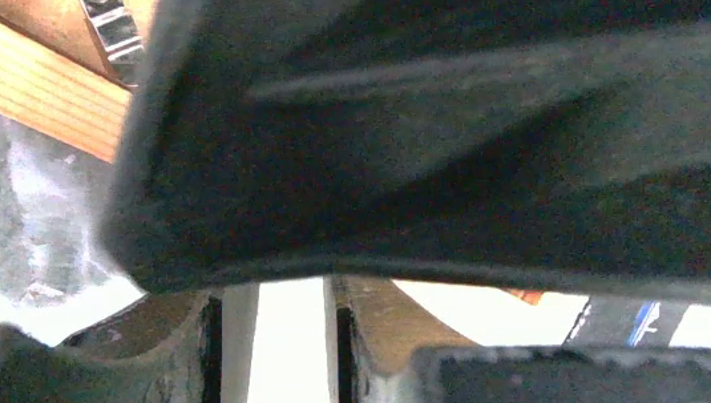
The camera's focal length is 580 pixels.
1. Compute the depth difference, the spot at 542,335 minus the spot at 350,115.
9.2 in
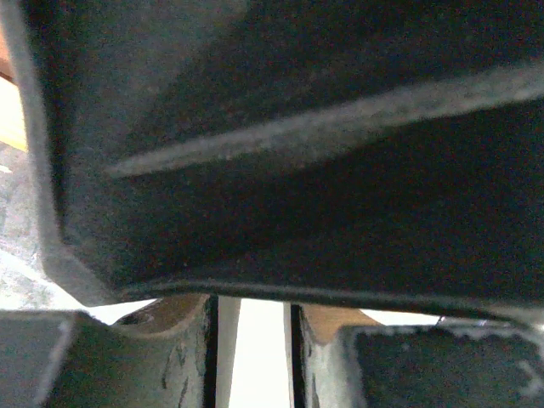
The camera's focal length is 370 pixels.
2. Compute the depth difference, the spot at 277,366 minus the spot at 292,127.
6.3 in
